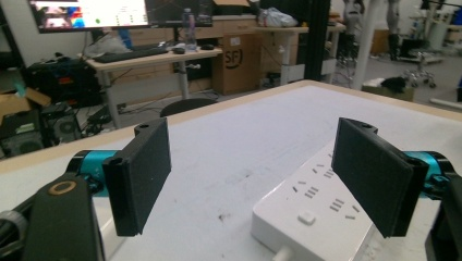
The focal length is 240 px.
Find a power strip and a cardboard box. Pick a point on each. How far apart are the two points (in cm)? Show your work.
Power strip: at (312, 223), depth ≈ 19.8 cm
Cardboard box: at (236, 64), depth ≈ 273.2 cm
Difference across the image ≈ 83.8 cm
Depth difference = 273.2 − 19.8 = 253.4 cm
Straight-line distance = √(difference across the image² + depth difference²) = √(83.8² + 253.4²) = 266.9 cm
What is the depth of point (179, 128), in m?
0.44
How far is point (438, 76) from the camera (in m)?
3.33
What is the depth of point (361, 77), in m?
2.30
